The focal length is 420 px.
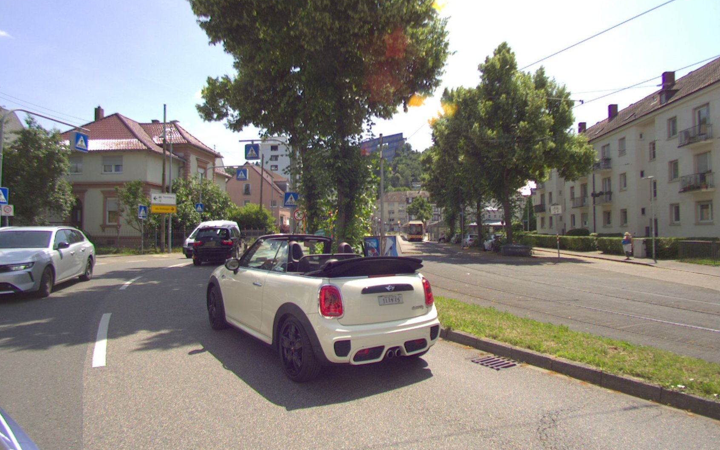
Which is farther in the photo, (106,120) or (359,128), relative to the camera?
(106,120)

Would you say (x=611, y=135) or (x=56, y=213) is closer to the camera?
(x=56, y=213)

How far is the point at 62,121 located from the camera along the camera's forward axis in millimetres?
17536

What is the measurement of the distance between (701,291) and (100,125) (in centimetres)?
3965

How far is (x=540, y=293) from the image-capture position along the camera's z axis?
11103 mm

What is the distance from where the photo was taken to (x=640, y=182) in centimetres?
3422

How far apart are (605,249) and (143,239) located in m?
32.4

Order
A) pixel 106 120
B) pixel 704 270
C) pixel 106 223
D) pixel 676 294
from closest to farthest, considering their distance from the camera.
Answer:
pixel 676 294 < pixel 704 270 < pixel 106 223 < pixel 106 120

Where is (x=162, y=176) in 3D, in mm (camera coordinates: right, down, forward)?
(-15696, -3751, 32924)

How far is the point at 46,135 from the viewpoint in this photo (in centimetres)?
2699

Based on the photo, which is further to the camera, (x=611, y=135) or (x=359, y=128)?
(x=611, y=135)

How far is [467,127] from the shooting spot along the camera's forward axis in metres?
27.1

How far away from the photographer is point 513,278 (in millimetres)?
14472

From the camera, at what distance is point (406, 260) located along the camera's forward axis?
4.17 metres

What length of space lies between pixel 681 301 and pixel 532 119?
18.3m

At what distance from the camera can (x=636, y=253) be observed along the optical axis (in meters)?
26.8

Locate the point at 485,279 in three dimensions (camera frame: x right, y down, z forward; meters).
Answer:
(4.13, 1.73, 14.25)

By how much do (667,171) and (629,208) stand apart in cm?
553

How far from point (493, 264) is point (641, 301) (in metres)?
10.7

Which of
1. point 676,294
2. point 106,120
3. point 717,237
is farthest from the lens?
point 106,120

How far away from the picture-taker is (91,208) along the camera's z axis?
102 ft

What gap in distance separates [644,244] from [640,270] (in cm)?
997

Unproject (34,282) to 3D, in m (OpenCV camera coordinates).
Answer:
(-6.62, 1.14, 8.35)
